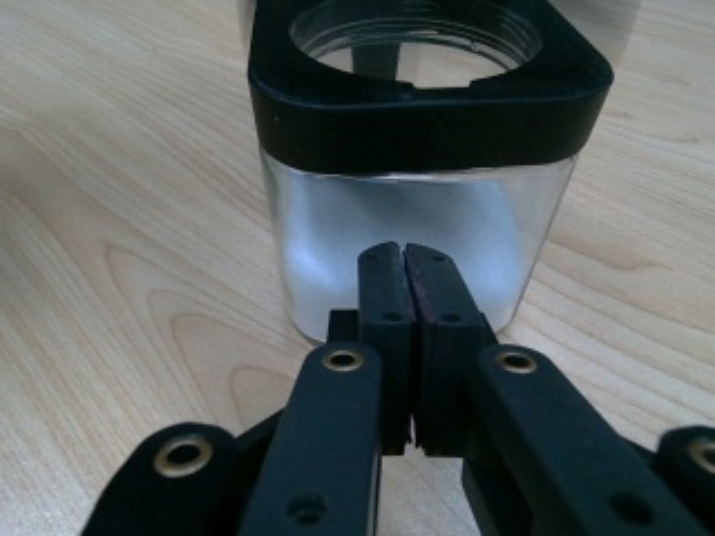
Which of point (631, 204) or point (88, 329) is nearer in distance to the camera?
point (88, 329)

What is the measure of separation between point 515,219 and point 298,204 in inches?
1.99

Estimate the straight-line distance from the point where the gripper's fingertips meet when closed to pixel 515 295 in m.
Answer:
0.044

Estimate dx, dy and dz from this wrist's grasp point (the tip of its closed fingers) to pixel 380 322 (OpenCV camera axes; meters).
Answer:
(-0.006, 0.002, -0.035)

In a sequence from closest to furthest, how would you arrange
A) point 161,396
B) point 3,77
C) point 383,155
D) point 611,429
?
point 611,429, point 383,155, point 161,396, point 3,77

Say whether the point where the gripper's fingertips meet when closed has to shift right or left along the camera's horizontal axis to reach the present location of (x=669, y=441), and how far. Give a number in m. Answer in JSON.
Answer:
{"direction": "right", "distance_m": 0.028}

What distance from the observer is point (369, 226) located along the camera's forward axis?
9.7cm

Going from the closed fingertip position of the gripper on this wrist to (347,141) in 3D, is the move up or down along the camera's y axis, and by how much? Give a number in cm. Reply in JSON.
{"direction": "up", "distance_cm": 3.0}

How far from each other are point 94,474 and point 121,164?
0.139 meters

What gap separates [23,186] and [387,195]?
17.8cm

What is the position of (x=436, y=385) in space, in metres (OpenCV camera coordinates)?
(0.013, 0.019, 0.078)

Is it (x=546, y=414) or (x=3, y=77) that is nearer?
(x=546, y=414)

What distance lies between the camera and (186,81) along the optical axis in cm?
26.7

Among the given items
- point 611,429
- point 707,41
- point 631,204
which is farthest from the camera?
point 707,41

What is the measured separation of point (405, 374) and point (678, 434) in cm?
3.8

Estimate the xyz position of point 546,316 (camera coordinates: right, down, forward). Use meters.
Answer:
(0.061, 0.015, 0.156)

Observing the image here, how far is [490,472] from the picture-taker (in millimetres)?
71

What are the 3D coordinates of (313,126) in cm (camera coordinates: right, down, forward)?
(-0.8, -2.6, 8.9)

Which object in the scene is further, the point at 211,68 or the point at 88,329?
the point at 211,68

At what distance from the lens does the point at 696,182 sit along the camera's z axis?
0.668ft

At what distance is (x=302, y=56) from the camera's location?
0.099m

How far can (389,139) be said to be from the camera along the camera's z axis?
9.1 cm

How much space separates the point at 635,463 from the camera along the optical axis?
52 mm

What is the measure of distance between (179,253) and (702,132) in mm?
244

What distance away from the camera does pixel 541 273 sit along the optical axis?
16.8cm

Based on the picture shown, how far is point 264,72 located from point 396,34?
61 millimetres

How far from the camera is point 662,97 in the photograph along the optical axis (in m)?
0.254
